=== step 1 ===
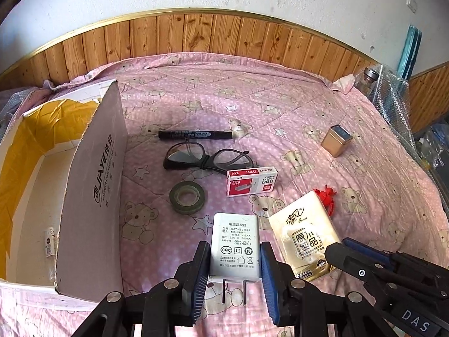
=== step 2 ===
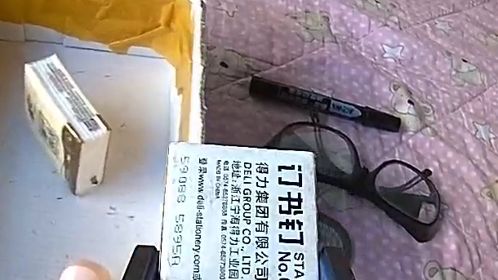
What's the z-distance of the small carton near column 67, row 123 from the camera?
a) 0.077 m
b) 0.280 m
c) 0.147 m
b) 0.280 m
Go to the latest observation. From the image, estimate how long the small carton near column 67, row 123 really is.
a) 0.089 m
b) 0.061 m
a) 0.089 m
